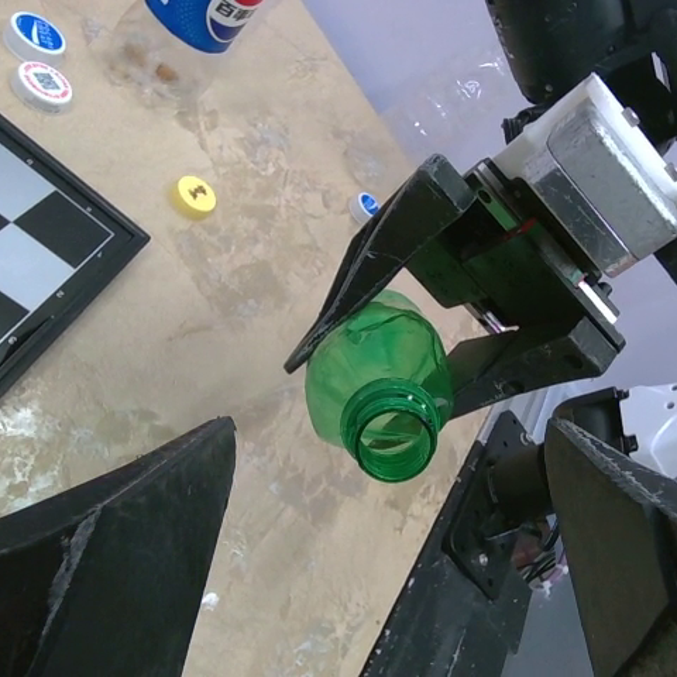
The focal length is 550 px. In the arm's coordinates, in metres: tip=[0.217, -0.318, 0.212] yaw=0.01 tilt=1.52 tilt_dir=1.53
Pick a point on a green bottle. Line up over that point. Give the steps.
Green bottle: at (378, 388)
Spot straight below the gripper: (98, 575)
Error right in the image ≈ 0.007 m
Error up in the image ≈ 0.024 m
Image right, in the arm's axes = (cos(yaw), sin(yaw)) = (cos(0.01), sin(0.01)) = (1.000, 0.010)
Image up, in the arm's axes = (-sin(yaw), cos(yaw)) = (-0.010, 1.000)
Move = error right * image right + error up * image up = 0.007 * (1.000, 0.010) + 0.024 * (-0.010, 1.000) = (0.007, 0.024) m
Target = tip + move = (0.217, -0.318) + (0.007, 0.024) = (0.224, -0.294) m
Distance to move = sqrt(0.007^2 + 0.024^2) = 0.025 m
Already lined up (within 0.02 m)? 0.025 >= 0.02, so no
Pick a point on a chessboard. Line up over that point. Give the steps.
Chessboard: at (59, 243)
Spot straight below the gripper: (98, 575)
Error right in the image ≈ -0.081 m
Error up in the image ≈ 0.148 m
Image right, in the arm's axes = (cos(yaw), sin(yaw)) = (cos(0.01), sin(0.01)) = (1.000, 0.010)
Image up, in the arm's axes = (-sin(yaw), cos(yaw)) = (-0.010, 1.000)
Move = error right * image right + error up * image up = -0.081 * (1.000, 0.010) + 0.148 * (-0.010, 1.000) = (-0.082, 0.147) m
Target = tip + move = (0.217, -0.318) + (-0.082, 0.147) = (0.135, -0.171) m
Distance to move = sqrt((-0.082)^2 + 0.147^2) = 0.168 m
Already lined up (within 0.02 m)? 0.168 >= 0.02, so no
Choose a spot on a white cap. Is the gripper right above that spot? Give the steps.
White cap: at (37, 83)
Spot straight below the gripper: (98, 575)
Error right in the image ≈ -0.131 m
Error up in the image ≈ 0.253 m
Image right, in the arm's axes = (cos(yaw), sin(yaw)) = (cos(0.01), sin(0.01)) = (1.000, 0.010)
Image up, in the arm's axes = (-sin(yaw), cos(yaw)) = (-0.010, 1.000)
Move = error right * image right + error up * image up = -0.131 * (1.000, 0.010) + 0.253 * (-0.010, 1.000) = (-0.134, 0.252) m
Target = tip + move = (0.217, -0.318) + (-0.134, 0.252) = (0.083, -0.066) m
Distance to move = sqrt((-0.134)^2 + 0.252^2) = 0.285 m
Lined up (within 0.02 m)? 0.285 >= 0.02, so no
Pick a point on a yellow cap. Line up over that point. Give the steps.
Yellow cap: at (193, 198)
Spot straight below the gripper: (98, 575)
Error right in the image ≈ -0.025 m (as if seen from straight overhead; perspective puts the point's pixel right of the landing spot)
Error up in the image ≈ 0.247 m
Image right, in the arm's axes = (cos(yaw), sin(yaw)) = (cos(0.01), sin(0.01)) = (1.000, 0.010)
Image up, in the arm's axes = (-sin(yaw), cos(yaw)) = (-0.010, 1.000)
Move = error right * image right + error up * image up = -0.025 * (1.000, 0.010) + 0.247 * (-0.010, 1.000) = (-0.027, 0.247) m
Target = tip + move = (0.217, -0.318) + (-0.027, 0.247) = (0.190, -0.071) m
Distance to move = sqrt((-0.027)^2 + 0.247^2) = 0.248 m
Already lined up (within 0.02 m)? 0.248 >= 0.02, so no
